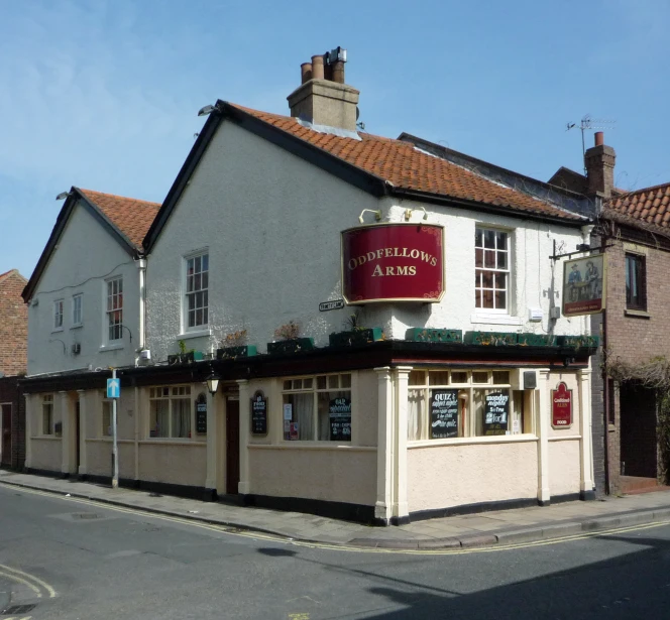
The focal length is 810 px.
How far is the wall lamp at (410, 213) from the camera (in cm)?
1370.3
